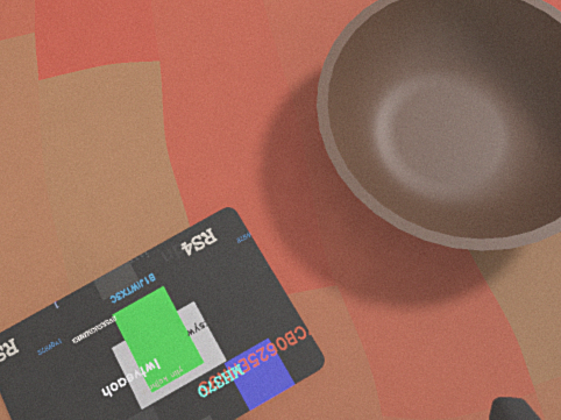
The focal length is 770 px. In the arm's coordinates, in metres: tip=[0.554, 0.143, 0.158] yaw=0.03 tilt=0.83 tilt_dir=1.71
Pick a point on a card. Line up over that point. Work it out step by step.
Card: at (161, 336)
Going straight down, the gripper lands: below the image
Gap right in the image ≈ -0.019 m
Gap up in the image ≈ 0.023 m
Image right, in the arm's axes = (cos(yaw), sin(yaw)) = (cos(0.03), sin(0.03)) = (1.000, 0.030)
Image up, in the arm's axes = (-sin(yaw), cos(yaw)) = (-0.030, 1.000)
Move = gap right * image right + gap up * image up = -0.019 * (1.000, 0.030) + 0.023 * (-0.030, 1.000) = (-0.020, 0.022) m
Goal = tip + move = (0.554, 0.143) + (-0.020, 0.022) = (0.534, 0.165) m
Length of the move = sqrt((-0.020)^2 + 0.022^2) = 0.030 m
Lined up to begin with (within 0.02 m)? 0.030 >= 0.02, so no
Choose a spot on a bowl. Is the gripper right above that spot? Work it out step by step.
Bowl: at (470, 114)
Going straight down, the gripper lands: below the image
Gap right in the image ≈ 0.076 m
Gap up in the image ≈ 0.086 m
Image right, in the arm's axes = (cos(yaw), sin(yaw)) = (cos(0.03), sin(0.03)) = (1.000, 0.030)
Image up, in the arm's axes = (-sin(yaw), cos(yaw)) = (-0.030, 1.000)
Move = gap right * image right + gap up * image up = 0.076 * (1.000, 0.030) + 0.086 * (-0.030, 1.000) = (0.073, 0.088) m
Goal = tip + move = (0.554, 0.143) + (0.073, 0.088) = (0.627, 0.231) m
Length of the move = sqrt(0.073^2 + 0.088^2) = 0.114 m
Lined up (within 0.02 m)? 0.114 >= 0.02, so no
